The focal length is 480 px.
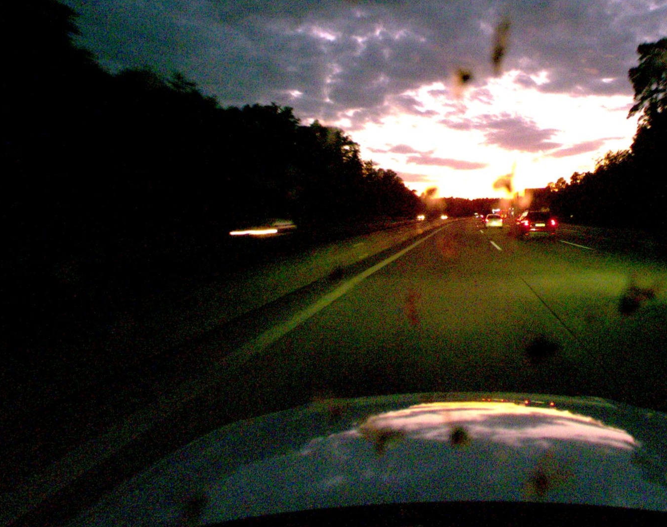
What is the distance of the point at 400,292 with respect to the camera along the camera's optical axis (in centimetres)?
967

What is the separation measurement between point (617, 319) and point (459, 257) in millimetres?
10718

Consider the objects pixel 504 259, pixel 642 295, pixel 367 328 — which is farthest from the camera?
pixel 504 259

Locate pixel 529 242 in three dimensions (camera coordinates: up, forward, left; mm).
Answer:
(938, 23125, -9777)

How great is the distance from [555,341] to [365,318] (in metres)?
3.00

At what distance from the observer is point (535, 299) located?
8.06 m

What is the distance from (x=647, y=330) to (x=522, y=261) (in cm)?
928

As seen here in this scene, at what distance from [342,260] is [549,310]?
8002mm

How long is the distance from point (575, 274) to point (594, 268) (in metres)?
1.51

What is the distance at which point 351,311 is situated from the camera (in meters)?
8.02

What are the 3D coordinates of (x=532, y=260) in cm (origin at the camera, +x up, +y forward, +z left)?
(0, 1466, -629)

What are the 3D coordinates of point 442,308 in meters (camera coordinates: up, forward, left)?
(-0.75, 7.80, -1.74)

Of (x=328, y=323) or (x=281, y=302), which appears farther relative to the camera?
(x=281, y=302)

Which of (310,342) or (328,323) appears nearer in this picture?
(310,342)

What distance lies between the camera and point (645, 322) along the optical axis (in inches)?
235

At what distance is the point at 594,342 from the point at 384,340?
8.37 feet

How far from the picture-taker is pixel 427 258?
55.3ft

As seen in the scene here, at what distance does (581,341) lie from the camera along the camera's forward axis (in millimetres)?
5397

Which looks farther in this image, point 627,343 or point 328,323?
point 328,323

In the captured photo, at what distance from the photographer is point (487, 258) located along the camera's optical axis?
52.6 ft

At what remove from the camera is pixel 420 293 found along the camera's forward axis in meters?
9.52

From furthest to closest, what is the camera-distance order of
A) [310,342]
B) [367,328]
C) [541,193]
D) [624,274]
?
[541,193], [624,274], [367,328], [310,342]

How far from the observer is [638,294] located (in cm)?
806
